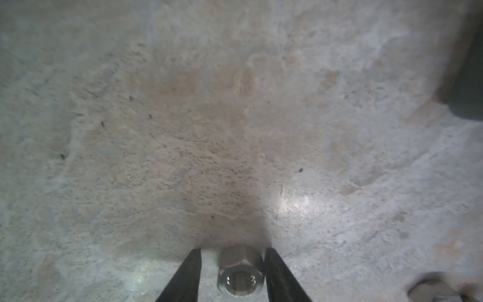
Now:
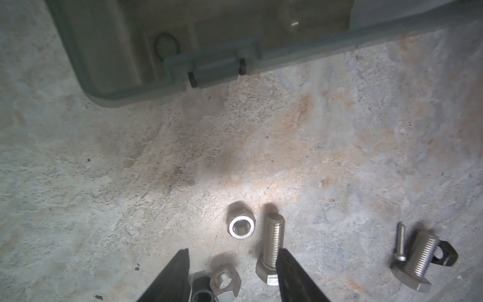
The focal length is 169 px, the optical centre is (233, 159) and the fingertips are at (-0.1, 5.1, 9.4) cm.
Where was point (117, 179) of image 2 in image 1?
[320, 205]
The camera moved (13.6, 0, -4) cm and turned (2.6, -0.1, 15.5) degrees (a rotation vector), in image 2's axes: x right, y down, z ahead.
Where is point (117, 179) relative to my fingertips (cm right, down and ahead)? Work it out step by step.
Same point in image 1: (320, 205)
Lens distortion: small
Without the rotation = (320, 205) rotated by (-2.6, 0.1, -15.5) degrees = (332, 188)
Parallax in x = 332 - 117 = 215 px
Pixels from centre = 332 - 233 = 99 px
Depth = (focal length * move right - pixels from centre * move ahead) / parallax = (169 * 13.6 - 99 * (-4)) / 215 = (2298.4 - (-396)) / 215 = 2694.4 / 215 = 12.5 cm
Right of the camera ≈ -8.5 cm
Down from the camera ≈ 1.3 cm
From the fingertips = (right, down, depth) - fingertips = (-8.5, 1.3, 12.5) - (-0.1, 5.1, 9.4) = (-8.4, -3.8, 3.1) cm
Is that point where the fingertips would close? no
